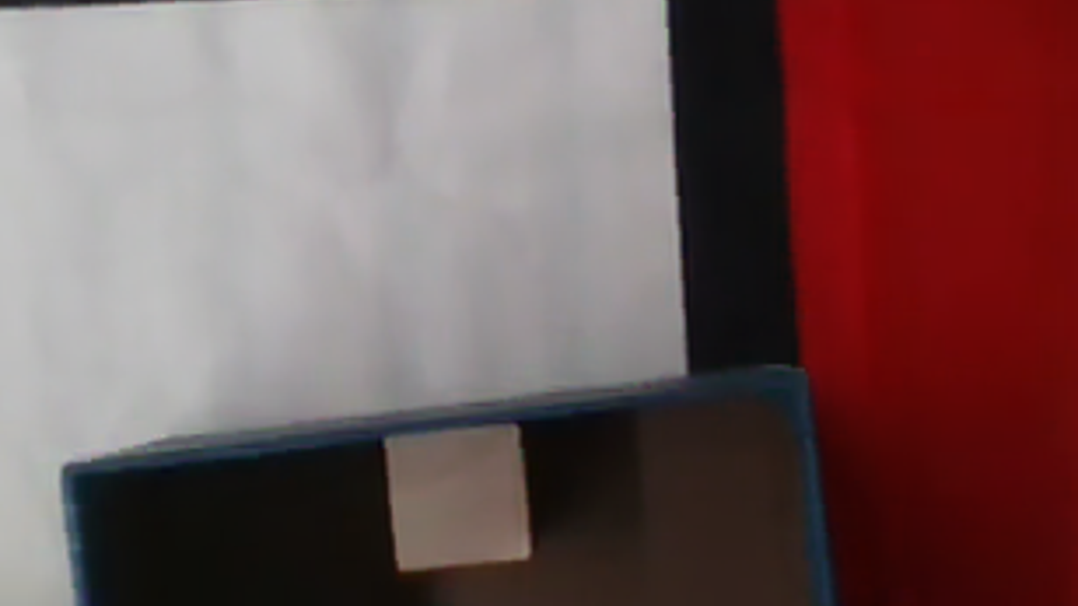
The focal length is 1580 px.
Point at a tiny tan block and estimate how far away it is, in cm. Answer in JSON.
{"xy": [456, 467], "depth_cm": 34.7}
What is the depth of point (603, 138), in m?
0.382
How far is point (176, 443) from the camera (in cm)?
34.5
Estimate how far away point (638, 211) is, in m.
0.381
